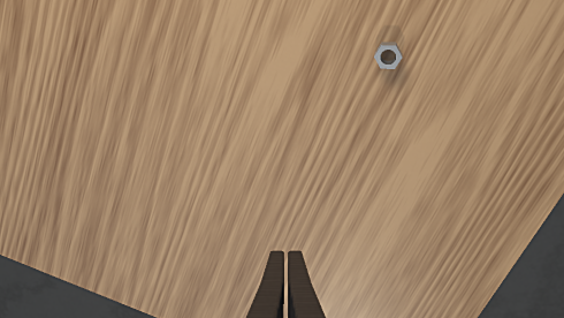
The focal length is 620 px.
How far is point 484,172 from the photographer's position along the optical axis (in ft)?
1.432

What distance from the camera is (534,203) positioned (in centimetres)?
44.0

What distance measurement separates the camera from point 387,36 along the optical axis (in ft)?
1.330

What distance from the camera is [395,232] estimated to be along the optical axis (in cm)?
47.1

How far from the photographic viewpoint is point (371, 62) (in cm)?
41.5

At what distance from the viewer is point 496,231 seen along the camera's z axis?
0.456 m

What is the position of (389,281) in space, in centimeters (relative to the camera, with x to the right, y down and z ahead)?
(8.6, 9.8, 49.2)

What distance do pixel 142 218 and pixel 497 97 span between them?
29.1 cm

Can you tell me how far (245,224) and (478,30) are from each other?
8.97 inches

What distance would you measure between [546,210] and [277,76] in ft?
0.708

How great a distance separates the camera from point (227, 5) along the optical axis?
41.5 centimetres

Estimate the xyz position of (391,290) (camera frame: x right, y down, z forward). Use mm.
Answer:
(89, 106, 496)

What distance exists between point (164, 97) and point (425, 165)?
0.646 ft

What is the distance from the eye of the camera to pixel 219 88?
17.45 inches
